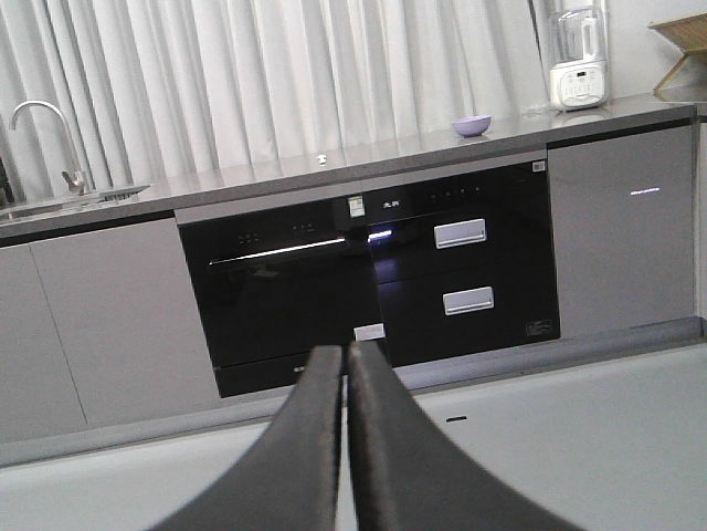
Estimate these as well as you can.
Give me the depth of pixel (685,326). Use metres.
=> ~1.88 m.
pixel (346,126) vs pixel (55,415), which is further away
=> Pixel (346,126).
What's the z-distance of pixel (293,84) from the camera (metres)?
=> ~2.29 m.
